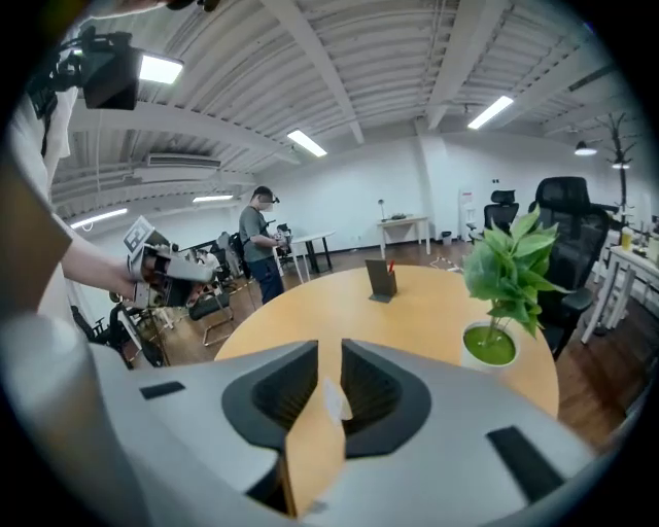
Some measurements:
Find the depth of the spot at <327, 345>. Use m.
Looks like 0.407 metres.
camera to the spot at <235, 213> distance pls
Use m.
It's roughly 5.035 metres from the lens.
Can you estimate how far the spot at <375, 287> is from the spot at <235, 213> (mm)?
6005 millimetres
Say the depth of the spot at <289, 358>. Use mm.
Estimated at 81 millimetres.
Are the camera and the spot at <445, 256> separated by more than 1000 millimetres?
Yes
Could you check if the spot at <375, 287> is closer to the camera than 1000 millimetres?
Yes
